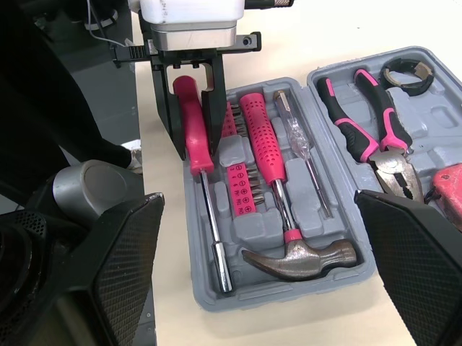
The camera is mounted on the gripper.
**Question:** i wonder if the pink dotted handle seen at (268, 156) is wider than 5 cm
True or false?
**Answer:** false

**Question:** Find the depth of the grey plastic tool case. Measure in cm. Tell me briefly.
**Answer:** Estimated at 23.9 cm.

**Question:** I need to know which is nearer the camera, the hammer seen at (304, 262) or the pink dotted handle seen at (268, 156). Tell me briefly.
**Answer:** That's the hammer.

